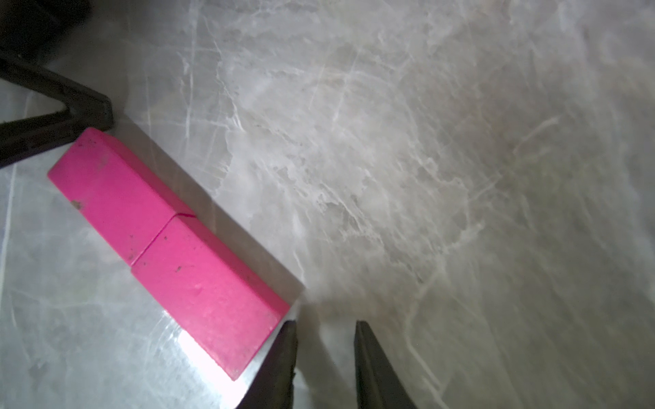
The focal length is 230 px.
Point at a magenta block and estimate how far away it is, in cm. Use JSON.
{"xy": [217, 299], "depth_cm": 9.0}
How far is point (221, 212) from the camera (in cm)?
11.1
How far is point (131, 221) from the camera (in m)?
0.098
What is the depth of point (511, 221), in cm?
10.2
